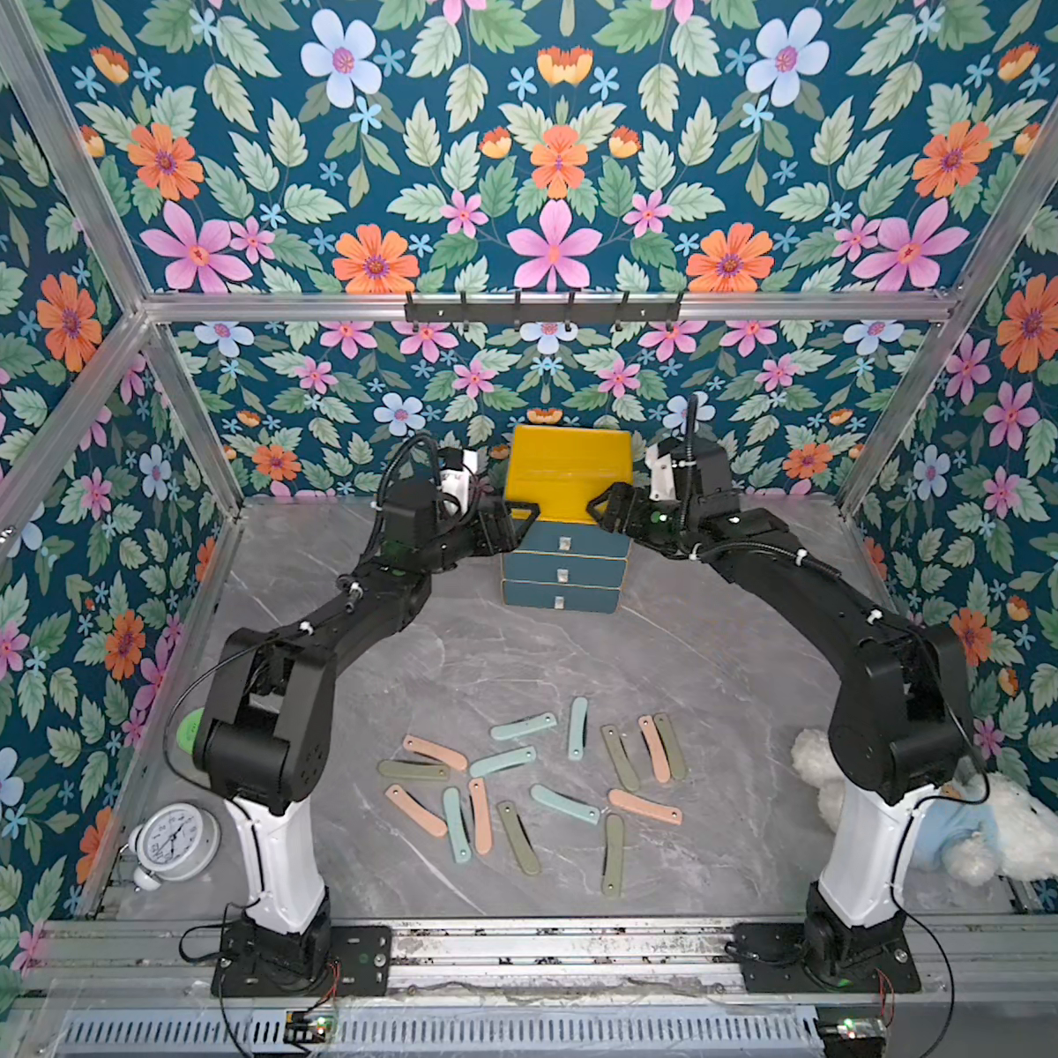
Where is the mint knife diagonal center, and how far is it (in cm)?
(540, 792), 87.8 cm
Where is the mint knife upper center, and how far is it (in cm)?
(547, 720), 93.8 cm
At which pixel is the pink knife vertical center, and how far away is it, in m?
(477, 786), 0.880 m
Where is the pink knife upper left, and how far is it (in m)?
(425, 747), 0.913 m
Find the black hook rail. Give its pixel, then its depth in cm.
(465, 314), 93.6 cm
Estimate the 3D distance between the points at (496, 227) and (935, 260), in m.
0.618
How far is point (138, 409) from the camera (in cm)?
98.2
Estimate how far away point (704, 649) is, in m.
1.028
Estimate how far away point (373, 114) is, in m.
0.766
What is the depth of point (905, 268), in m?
0.922
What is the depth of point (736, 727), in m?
0.941
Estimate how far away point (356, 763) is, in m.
0.908
